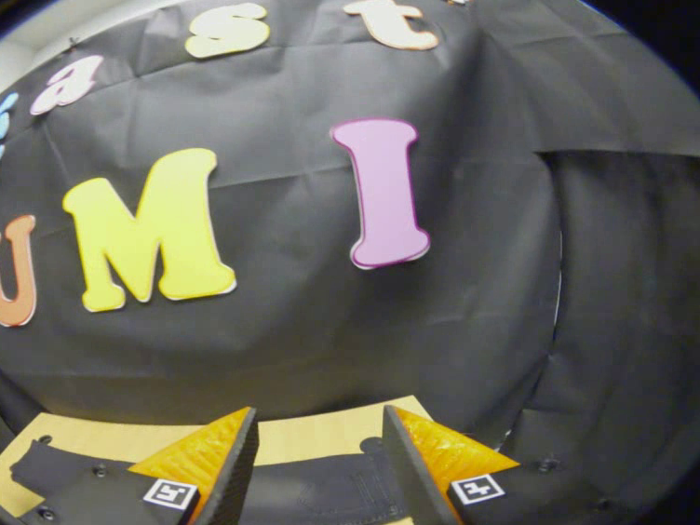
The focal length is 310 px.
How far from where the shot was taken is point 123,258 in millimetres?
442

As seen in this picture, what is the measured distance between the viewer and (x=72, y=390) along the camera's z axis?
1.241ft

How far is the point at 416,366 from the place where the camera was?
22.51 inches

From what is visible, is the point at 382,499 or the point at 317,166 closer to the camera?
the point at 382,499

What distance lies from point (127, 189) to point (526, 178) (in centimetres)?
87.2

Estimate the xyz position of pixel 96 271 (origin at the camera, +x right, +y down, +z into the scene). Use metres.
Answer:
(-0.487, 0.005, 0.426)

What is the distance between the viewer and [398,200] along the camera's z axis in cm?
54.8

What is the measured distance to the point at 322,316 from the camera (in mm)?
525

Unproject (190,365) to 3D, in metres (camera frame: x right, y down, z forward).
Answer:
(-0.301, 0.218, 0.476)

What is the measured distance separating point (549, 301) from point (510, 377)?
0.239 meters

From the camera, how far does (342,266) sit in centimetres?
52.6

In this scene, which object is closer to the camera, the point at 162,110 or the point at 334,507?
the point at 334,507

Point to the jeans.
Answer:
[305, 497]

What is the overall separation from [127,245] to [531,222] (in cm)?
86.1

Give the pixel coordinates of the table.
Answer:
(315, 446)

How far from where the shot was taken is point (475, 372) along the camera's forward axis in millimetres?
601

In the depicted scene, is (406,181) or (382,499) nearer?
(382,499)

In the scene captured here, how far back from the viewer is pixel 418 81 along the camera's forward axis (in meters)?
0.560

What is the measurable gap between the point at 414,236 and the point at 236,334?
38.6cm
